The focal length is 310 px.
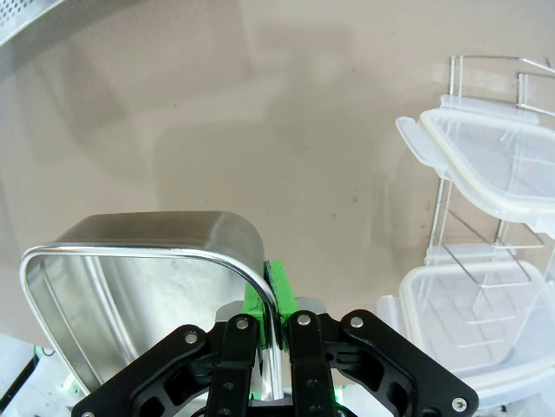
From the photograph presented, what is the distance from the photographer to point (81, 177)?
30.3 centimetres

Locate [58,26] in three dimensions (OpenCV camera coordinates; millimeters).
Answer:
(-246, -206, 240)

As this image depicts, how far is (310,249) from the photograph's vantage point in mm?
317

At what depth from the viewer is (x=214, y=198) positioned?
0.992 feet

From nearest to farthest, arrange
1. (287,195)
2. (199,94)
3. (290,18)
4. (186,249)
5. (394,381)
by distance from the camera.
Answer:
(394,381)
(186,249)
(290,18)
(199,94)
(287,195)

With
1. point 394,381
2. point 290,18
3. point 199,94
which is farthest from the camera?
point 199,94

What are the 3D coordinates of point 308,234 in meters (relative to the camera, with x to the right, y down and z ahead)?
(0.027, 0.021, 0.311)

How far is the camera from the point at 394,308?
313 mm

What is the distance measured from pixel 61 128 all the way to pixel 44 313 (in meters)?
0.238

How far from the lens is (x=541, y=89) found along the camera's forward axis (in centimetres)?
24.1

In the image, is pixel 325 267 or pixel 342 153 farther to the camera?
pixel 325 267

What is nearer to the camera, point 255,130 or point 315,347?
point 315,347

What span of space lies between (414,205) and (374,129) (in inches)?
3.43

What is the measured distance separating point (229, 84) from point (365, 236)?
0.196 metres

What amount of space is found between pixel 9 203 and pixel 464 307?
0.615m

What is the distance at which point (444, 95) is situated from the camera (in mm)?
256

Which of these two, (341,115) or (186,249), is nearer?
(186,249)

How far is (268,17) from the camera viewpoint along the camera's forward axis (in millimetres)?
241

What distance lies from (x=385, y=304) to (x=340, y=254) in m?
0.079

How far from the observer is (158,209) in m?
0.309

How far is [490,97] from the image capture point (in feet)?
0.823

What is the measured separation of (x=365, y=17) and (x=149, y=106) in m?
0.216

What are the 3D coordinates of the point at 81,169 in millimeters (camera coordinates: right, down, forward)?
(-222, -49, 300)
